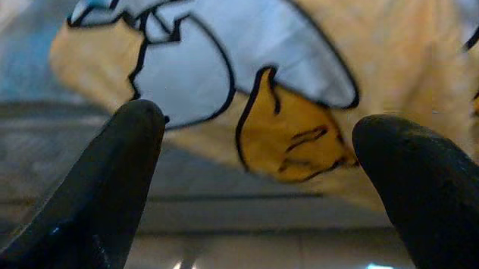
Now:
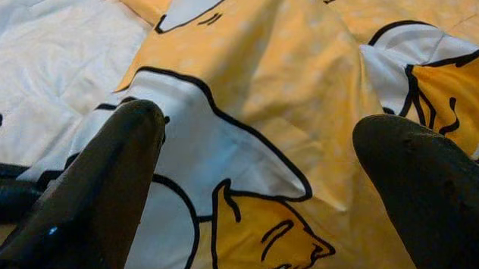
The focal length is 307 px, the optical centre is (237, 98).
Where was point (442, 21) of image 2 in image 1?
out of view
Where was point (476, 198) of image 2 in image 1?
on the gripper
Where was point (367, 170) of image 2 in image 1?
on the gripper
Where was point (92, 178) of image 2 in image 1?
on the gripper
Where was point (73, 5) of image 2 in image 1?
out of view
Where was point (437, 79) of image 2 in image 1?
out of view
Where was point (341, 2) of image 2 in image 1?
out of view
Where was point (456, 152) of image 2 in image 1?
on the gripper
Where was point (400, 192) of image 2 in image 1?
on the gripper
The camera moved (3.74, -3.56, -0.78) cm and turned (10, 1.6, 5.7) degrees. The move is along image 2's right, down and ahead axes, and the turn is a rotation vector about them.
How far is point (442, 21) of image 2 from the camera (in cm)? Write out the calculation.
Same point in image 1: out of view, so can't triangulate
Depth by eye: about 34.5 cm
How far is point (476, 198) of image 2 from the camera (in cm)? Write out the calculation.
Same point in image 1: it moves with the camera, so can't triangulate
Depth by eye: about 5.9 cm
